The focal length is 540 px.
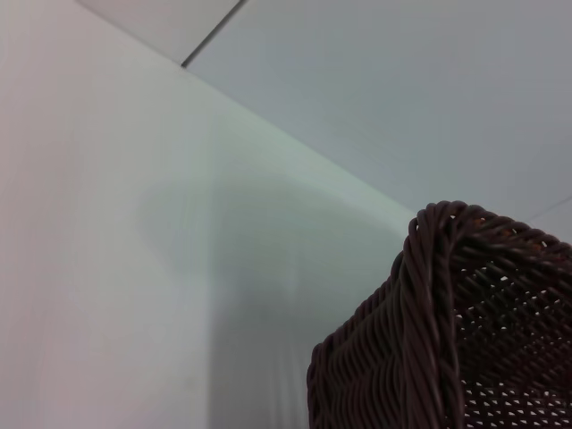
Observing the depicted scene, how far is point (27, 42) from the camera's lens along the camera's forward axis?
31.3 centimetres

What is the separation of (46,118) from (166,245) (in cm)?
9.3

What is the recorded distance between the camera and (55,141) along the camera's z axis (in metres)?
0.290

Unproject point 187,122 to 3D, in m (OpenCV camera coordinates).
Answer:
(-0.065, -0.066, 0.381)

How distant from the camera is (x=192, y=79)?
41.4 cm

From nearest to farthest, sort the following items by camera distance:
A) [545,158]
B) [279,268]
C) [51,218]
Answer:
[51,218]
[279,268]
[545,158]

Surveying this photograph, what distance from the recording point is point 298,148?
467 millimetres

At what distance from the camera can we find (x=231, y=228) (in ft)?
1.171

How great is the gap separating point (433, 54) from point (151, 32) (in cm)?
20.3

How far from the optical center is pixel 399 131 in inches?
18.56

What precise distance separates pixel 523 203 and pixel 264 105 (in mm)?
304

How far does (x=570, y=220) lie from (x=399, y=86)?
1.015 feet

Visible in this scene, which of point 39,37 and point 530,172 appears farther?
point 530,172

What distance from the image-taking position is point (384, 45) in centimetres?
39.4

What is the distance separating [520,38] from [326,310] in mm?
238

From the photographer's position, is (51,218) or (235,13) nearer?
(51,218)

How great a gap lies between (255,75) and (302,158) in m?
0.083

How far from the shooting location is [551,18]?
1.242 feet

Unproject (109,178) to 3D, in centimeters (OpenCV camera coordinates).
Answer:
(-9.4, -2.1, 30.3)

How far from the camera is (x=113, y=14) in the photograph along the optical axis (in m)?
0.372

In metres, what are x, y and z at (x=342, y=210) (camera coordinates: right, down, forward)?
(0.053, -0.005, 0.461)

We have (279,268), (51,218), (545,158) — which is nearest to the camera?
(51,218)

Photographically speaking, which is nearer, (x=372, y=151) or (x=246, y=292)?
(x=246, y=292)
